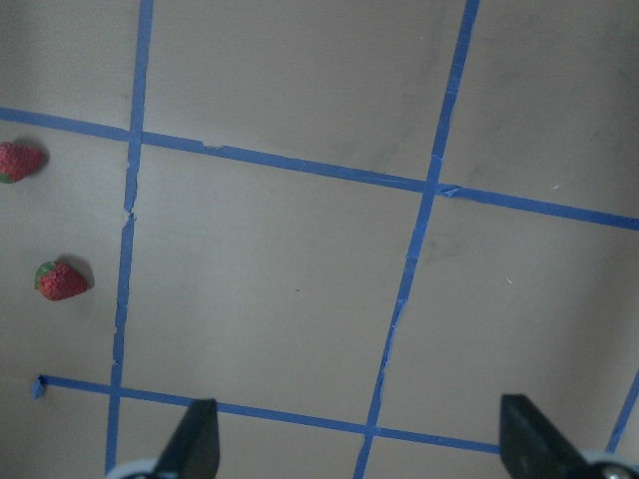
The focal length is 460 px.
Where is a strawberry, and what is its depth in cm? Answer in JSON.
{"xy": [58, 281], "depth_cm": 37.6}
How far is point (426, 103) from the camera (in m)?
0.364
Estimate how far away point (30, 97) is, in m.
0.363
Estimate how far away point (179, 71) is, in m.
0.358
